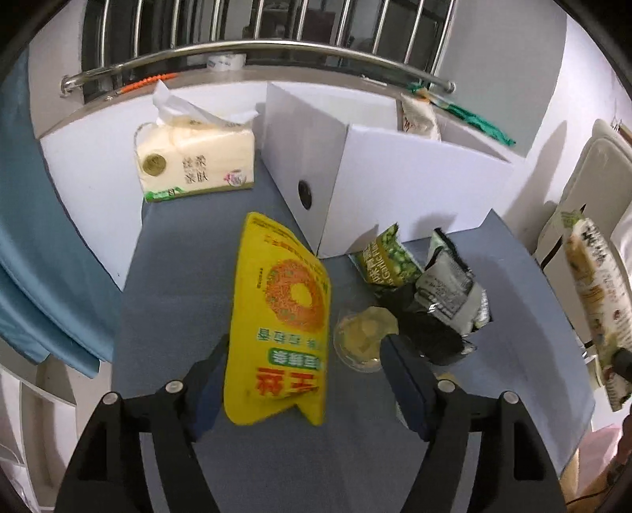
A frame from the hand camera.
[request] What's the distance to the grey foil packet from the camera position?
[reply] about 13.3 cm
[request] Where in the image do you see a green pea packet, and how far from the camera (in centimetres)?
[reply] (389, 260), 17.9 cm
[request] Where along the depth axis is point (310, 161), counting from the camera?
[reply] about 17.9 cm
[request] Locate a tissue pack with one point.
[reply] (194, 161)
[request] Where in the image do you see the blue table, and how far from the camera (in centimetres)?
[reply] (177, 284), 17.5 cm
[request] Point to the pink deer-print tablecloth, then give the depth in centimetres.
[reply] I can't see the pink deer-print tablecloth here.
